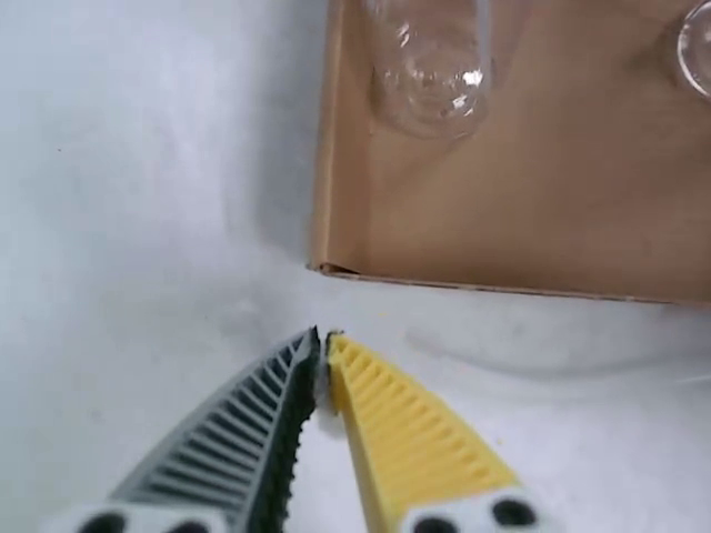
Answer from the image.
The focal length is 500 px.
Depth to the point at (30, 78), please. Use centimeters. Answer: 17.1
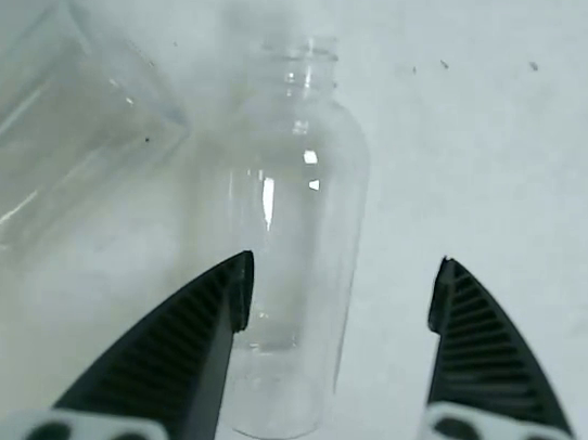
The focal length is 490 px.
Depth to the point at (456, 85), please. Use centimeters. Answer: 15.1
